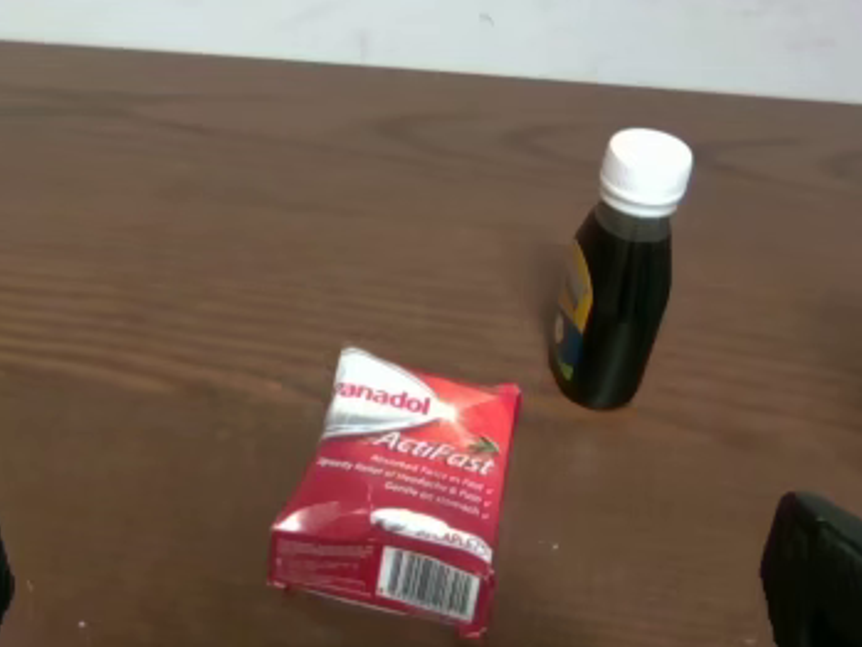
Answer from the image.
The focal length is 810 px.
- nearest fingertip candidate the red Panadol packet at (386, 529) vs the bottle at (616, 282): the red Panadol packet
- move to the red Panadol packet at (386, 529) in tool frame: 0.7 cm to the right, then 10.7 cm down, then 10.9 cm forward
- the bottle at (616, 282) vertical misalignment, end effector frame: 6.4 cm down
